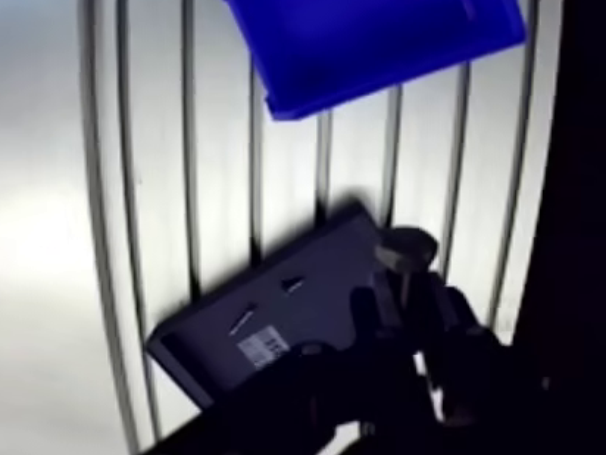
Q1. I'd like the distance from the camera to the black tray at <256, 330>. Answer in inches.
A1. 18.2

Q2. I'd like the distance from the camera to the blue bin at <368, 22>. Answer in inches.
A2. 14.8

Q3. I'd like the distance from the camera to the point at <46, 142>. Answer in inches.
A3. 15.8

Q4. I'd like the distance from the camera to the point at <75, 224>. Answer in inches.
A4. 16.8

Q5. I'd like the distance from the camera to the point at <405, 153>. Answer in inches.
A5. 16.2

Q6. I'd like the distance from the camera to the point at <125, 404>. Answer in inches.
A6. 19.7

